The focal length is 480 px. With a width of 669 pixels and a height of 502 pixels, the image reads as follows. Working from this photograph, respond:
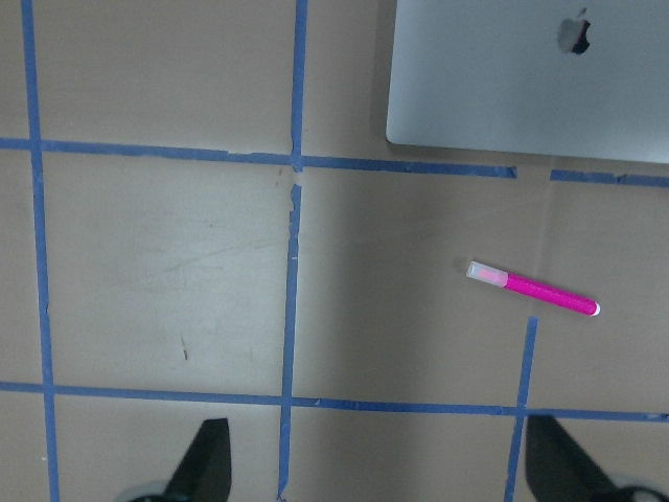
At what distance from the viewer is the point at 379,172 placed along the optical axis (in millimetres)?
451

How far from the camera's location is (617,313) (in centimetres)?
48.0

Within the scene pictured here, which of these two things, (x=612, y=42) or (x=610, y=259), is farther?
(x=610, y=259)

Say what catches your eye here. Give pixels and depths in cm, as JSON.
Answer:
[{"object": "pen", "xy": [533, 290], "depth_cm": 46.6}]

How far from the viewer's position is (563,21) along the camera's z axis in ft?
1.37

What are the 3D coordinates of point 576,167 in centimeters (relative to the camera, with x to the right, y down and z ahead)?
(22.3, -7.9, 45.1)

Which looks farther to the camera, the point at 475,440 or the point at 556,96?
the point at 475,440

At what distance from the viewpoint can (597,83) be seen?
42.9 cm

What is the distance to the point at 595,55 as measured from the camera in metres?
0.42

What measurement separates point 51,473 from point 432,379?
1.358 ft

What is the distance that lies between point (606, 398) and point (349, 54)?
42.7 centimetres

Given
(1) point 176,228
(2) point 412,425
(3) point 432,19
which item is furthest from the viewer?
(2) point 412,425

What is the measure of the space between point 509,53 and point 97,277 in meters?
0.43

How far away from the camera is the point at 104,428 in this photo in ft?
1.65

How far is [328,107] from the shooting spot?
0.44m

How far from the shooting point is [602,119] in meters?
0.44

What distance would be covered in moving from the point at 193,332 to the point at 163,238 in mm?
97

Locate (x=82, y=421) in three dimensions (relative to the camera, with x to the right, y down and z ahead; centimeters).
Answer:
(-26.4, 17.5, 50.1)
